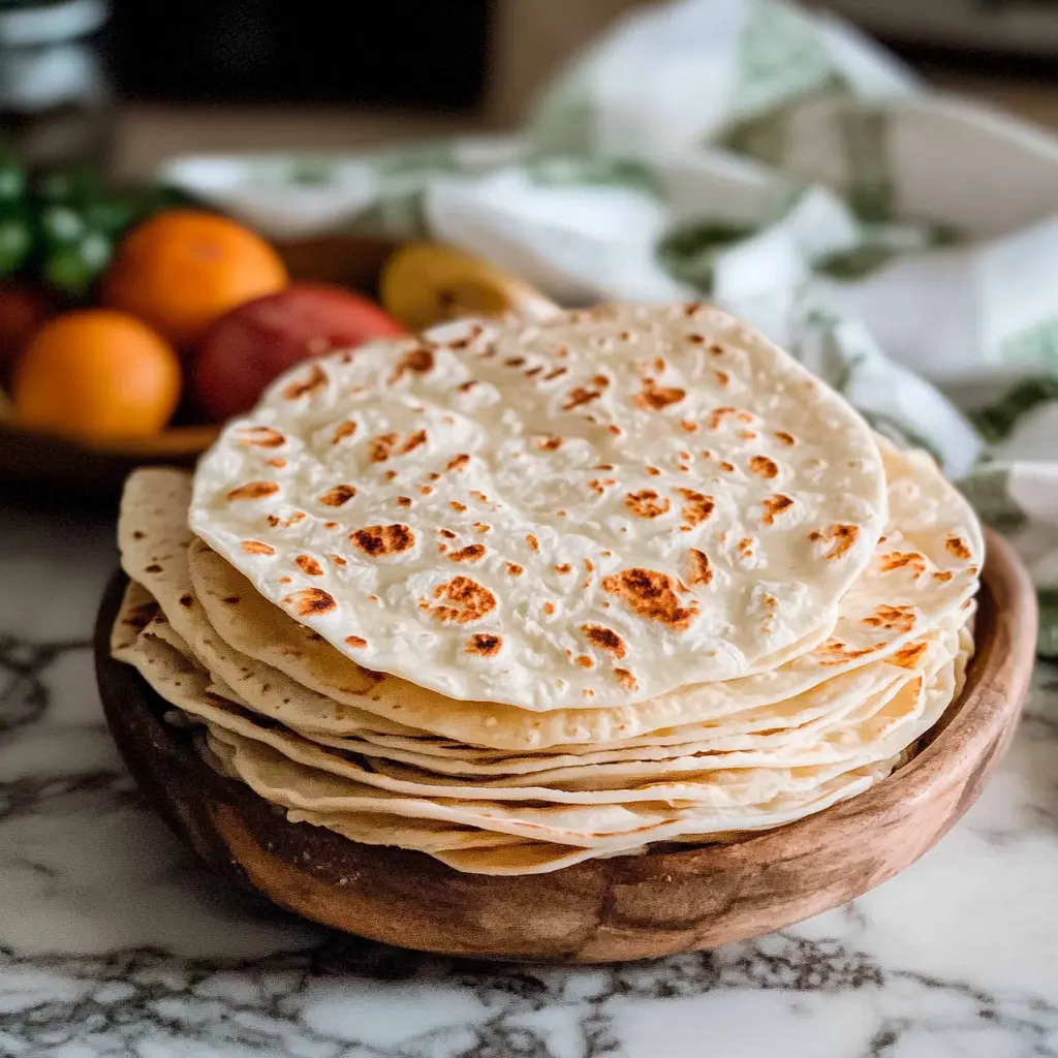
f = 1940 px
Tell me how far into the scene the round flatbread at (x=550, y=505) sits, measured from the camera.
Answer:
About 57.3 cm
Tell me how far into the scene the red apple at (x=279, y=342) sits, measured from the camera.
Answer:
About 74.6 cm
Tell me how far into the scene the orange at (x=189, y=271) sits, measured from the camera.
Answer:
About 79.3 cm
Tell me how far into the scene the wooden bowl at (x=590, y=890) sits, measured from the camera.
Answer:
About 49.8 cm
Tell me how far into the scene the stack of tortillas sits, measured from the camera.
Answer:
About 53.8 cm
